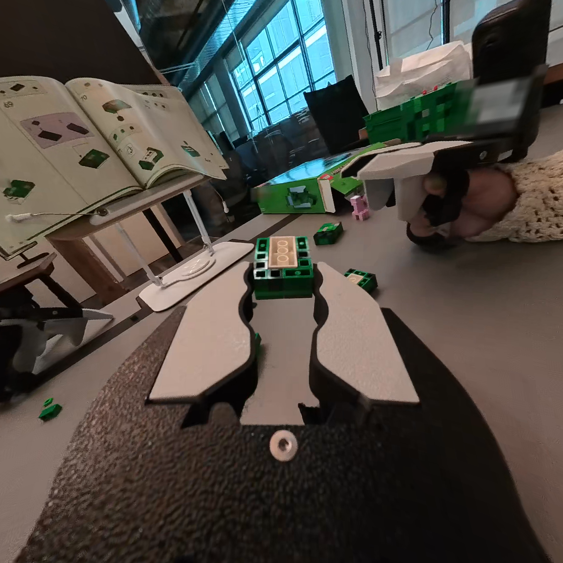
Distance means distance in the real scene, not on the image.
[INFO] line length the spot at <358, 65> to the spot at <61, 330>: 469cm
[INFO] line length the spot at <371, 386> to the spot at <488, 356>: 15cm
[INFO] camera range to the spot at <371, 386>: 7cm
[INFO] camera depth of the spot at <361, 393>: 6cm
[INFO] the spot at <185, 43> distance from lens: 437cm
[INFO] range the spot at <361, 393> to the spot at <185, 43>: 643cm
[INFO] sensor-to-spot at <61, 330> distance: 37cm
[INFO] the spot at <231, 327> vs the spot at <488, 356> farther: the spot at <488, 356>
